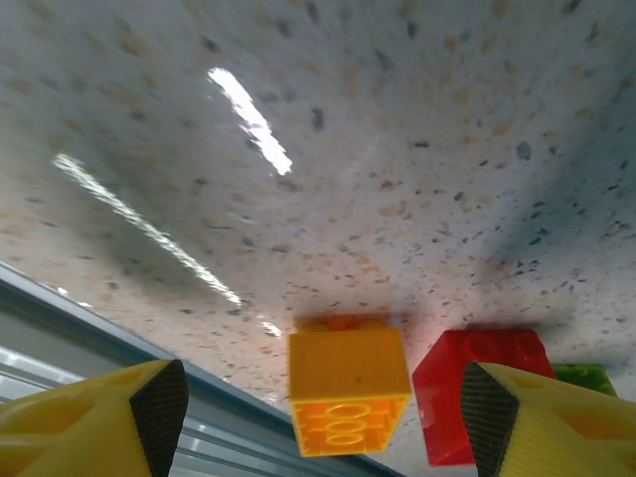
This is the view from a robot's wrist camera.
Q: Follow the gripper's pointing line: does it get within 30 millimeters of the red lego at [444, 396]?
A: no
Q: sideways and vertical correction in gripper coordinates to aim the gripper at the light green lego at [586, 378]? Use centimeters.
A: 10.2 to the right / 4.3 down
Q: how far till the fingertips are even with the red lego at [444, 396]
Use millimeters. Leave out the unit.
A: 18
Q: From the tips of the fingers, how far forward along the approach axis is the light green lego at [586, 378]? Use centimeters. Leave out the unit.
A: 4.2
